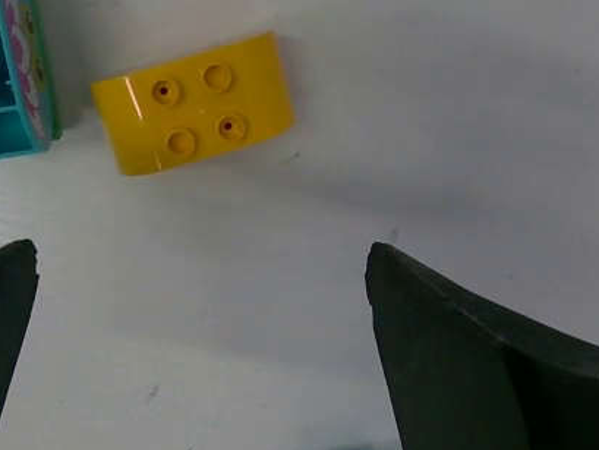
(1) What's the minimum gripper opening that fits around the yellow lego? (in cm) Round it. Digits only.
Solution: 3
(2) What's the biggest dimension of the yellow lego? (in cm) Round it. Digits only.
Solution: 6
